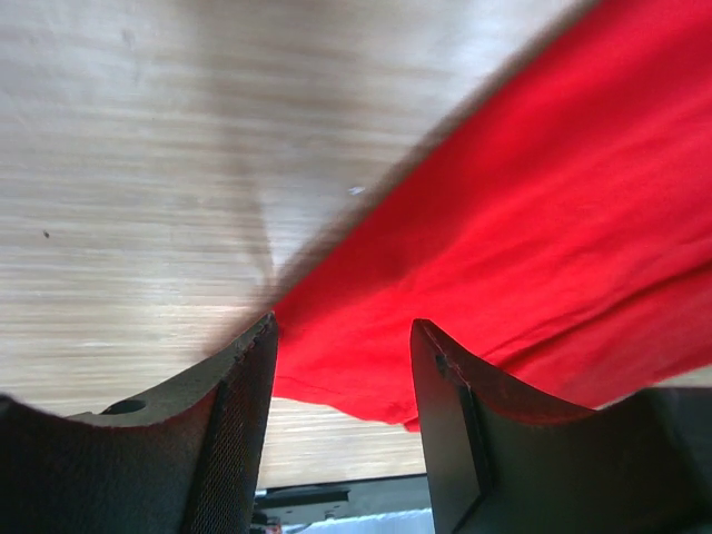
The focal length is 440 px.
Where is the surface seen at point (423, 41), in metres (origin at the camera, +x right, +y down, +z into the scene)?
(0.015, -0.050, 0.095)

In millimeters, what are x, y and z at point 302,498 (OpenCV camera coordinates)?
(-46, 192, 364)

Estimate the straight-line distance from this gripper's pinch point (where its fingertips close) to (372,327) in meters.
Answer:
0.027

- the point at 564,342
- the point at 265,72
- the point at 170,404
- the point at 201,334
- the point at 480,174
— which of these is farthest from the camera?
the point at 564,342

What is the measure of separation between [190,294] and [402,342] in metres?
0.088

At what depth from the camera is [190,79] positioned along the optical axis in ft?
0.309

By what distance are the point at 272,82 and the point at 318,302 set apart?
0.260 feet

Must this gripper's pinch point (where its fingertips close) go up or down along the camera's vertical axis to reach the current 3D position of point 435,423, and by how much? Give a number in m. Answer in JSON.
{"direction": "down", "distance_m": 0.019}

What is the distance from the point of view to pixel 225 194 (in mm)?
119

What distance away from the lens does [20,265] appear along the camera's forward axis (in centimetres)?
12.8

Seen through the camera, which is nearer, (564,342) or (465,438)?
(465,438)

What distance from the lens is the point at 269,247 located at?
0.138 meters

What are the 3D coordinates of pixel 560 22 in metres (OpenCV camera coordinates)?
(0.045, -0.055, 0.096)

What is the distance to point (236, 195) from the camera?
0.120 metres

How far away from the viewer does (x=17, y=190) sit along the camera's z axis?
0.358 ft

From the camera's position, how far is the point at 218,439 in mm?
79

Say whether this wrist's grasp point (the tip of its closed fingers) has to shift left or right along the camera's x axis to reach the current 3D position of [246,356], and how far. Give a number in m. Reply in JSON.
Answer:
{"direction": "left", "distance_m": 0.023}

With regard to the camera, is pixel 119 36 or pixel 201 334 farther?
pixel 201 334

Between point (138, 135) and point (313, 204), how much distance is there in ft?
0.156

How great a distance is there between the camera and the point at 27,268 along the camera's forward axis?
0.425 feet

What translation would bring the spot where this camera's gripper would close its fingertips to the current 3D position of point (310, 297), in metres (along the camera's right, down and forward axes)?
(-0.013, -0.008, 0.006)

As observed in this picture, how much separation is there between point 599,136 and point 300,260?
94 millimetres

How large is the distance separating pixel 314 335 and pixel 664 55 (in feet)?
0.442

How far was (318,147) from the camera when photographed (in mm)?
112

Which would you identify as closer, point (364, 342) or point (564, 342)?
point (364, 342)

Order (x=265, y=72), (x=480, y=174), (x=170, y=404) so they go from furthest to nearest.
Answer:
(x=480, y=174)
(x=265, y=72)
(x=170, y=404)

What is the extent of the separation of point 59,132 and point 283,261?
0.069 m
